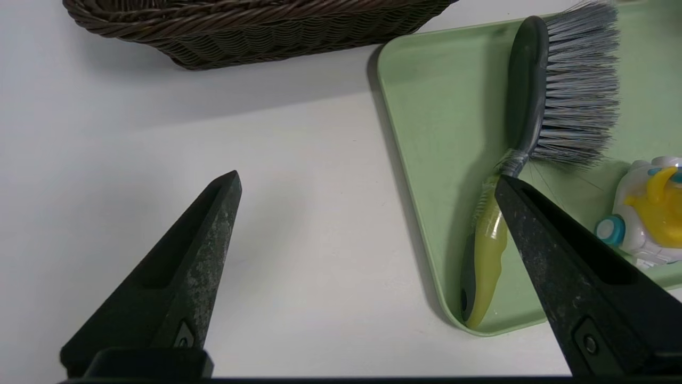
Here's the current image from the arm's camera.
Say the depth of pixel column 636, row 179. Reply in plain English.
Answer: Relative to the camera, pixel column 636, row 179 sits at a depth of 27.6 cm.
Guess how far pixel column 364, row 356 is from the lens. Reply in plain English.
Answer: From the look of it, pixel column 364, row 356 is 26.0 cm from the camera.
Please report the distance between the lens and pixel column 536, row 166. Reply in plain English.
Answer: The distance between the lens and pixel column 536, row 166 is 30.5 cm.
Depth estimate for pixel column 187, row 277, please. Reply in plain English.
Answer: The range from the camera to pixel column 187, row 277 is 7.8 cm.
Say the depth of pixel column 477, row 153. Reply in plain English.
Answer: Pixel column 477, row 153 is at a depth of 30.6 cm.
What distance separates pixel column 647, row 137 from the camera? Reply in plain English.
Answer: Pixel column 647, row 137 has a depth from the camera of 31.9 cm.
